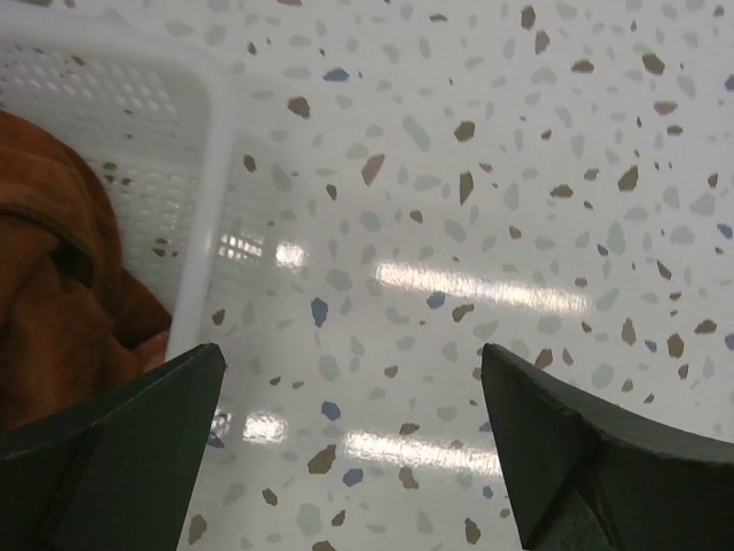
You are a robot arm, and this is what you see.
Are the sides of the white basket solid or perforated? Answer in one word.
Perforated
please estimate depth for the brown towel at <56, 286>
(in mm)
The depth is 201 millimetres.
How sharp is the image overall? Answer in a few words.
Slightly blurry and grainy
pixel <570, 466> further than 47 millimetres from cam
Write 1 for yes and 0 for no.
1
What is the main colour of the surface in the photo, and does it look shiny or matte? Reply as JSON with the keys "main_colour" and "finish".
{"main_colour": "white", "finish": "shiny"}
